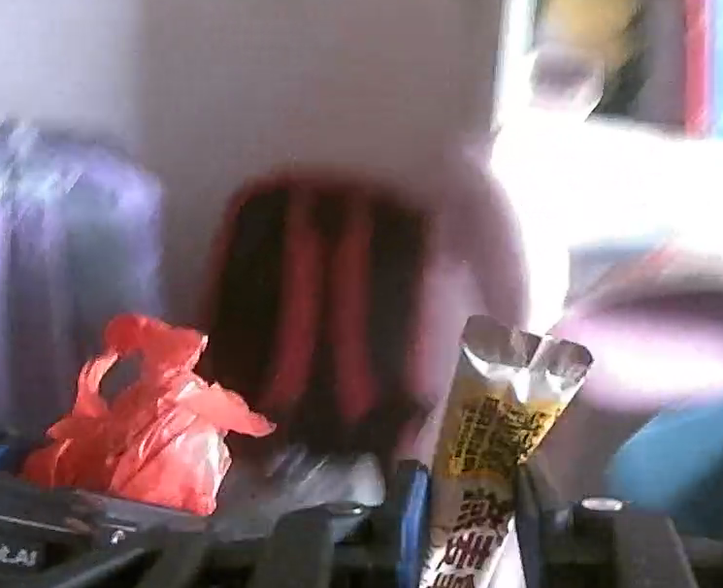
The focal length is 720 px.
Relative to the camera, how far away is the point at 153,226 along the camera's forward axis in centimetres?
77.2

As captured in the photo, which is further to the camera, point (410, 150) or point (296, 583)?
point (410, 150)

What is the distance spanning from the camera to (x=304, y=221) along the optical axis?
850mm

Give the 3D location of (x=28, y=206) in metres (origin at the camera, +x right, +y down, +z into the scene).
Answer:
(-0.349, -0.090, 0.692)

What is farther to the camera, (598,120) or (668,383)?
(598,120)

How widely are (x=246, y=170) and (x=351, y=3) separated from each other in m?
0.242

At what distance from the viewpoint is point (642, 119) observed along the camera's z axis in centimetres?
69.3

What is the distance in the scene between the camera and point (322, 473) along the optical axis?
86.8cm

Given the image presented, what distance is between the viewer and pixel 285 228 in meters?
0.852

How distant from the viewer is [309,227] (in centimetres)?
85.0

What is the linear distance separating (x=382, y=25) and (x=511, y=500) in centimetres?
79.8

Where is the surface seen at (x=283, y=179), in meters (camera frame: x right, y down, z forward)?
(-0.094, -0.136, 0.852)

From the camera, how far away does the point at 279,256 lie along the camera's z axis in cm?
85.3

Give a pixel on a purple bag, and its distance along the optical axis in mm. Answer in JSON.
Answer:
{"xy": [43, 249], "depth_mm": 693}

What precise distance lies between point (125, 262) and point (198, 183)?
0.600ft

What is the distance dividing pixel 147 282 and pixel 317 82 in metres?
0.313

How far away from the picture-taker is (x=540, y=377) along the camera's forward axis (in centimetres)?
11.9

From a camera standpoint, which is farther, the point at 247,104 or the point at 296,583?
the point at 247,104
